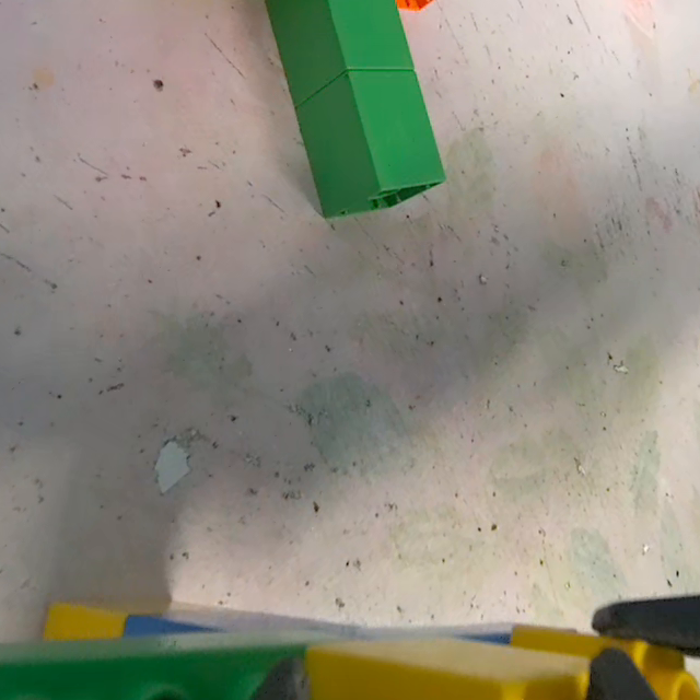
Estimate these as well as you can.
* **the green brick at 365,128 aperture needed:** 4cm
